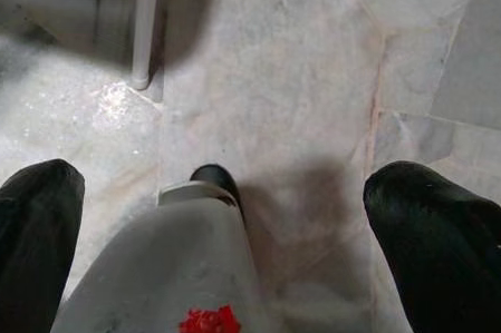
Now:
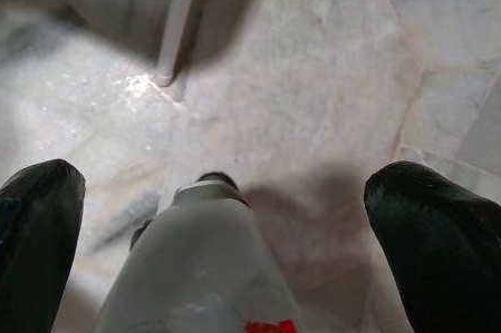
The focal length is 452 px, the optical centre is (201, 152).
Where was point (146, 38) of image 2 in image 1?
[117, 46]
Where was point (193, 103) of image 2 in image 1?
[173, 101]
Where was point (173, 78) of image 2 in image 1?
[149, 80]
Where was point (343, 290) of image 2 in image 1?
[346, 258]
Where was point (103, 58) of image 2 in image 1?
[77, 71]
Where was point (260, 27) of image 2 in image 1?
[225, 18]
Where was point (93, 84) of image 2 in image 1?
[71, 98]
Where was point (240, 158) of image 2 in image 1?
[227, 147]
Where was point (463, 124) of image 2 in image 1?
[432, 80]
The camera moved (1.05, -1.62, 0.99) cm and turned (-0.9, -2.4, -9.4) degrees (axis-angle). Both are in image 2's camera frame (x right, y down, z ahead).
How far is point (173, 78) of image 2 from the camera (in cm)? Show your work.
In image 1: (149, 80)
Lens distortion: small
With the camera's turn undone = (149, 80) rotated by (0.9, 2.4, 9.4) degrees = (181, 67)
Shift in y = 67 - 78 = -11 px
Pixels from centre = 67 - 152 = -85 px
Depth = (focal length * move down - pixels from centre * move ahead) / shift = (452 * (-1.62) - (-85) * 0.99) / (-11) = (-732.24 - (-84.15)) / (-11) = -648.09 / (-11) = 58.9 cm
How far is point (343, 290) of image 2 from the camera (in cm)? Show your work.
In image 1: (346, 258)
Lens distortion: small
With the camera's turn undone = (346, 258) rotated by (0.9, 2.4, 9.4) degrees = (347, 276)
Shift in y = 276 - 290 = -14 px
Pixels from centre = 276 - 152 = 124 px
Depth = (focal length * move down - pixels from centre * move ahead) / shift = (452 * (-1.62) - 124 * 0.99) / (-14) = (-732.24 - 122.76) / (-14) = -855 / (-14) = 61.1 cm
